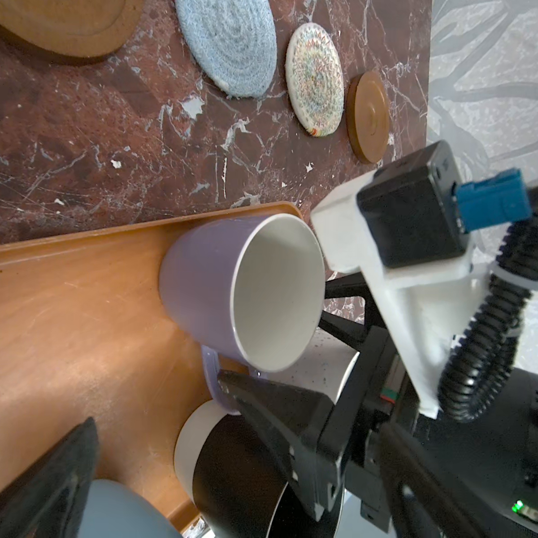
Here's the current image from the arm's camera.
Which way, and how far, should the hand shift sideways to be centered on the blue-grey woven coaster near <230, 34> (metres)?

0.001 m left.

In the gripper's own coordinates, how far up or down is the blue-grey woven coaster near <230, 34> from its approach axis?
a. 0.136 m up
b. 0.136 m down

a

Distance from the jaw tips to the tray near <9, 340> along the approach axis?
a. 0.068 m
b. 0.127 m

a

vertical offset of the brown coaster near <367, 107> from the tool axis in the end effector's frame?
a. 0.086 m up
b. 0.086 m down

a

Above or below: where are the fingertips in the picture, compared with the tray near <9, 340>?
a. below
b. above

a

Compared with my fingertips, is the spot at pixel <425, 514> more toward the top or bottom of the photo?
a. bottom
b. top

a

